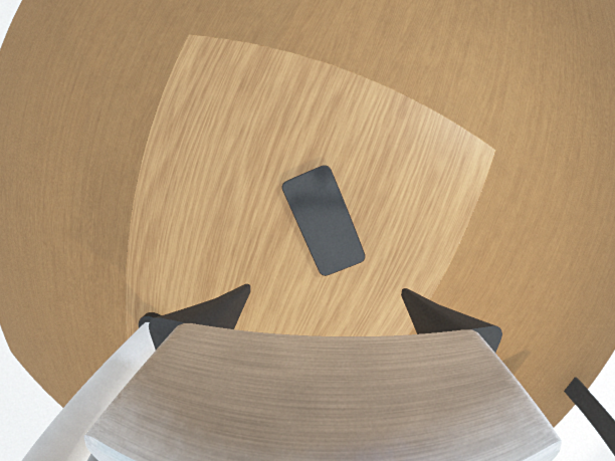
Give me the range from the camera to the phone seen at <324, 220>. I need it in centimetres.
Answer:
Around 35.9 cm.
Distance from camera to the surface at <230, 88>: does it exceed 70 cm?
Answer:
No.
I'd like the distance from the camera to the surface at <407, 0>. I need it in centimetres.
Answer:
Around 77.1 cm.
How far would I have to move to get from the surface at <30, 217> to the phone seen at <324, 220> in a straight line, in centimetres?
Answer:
Around 240.5 cm.
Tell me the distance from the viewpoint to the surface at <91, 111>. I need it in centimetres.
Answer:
Around 96.0 cm.
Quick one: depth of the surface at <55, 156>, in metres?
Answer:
Around 1.027 m.
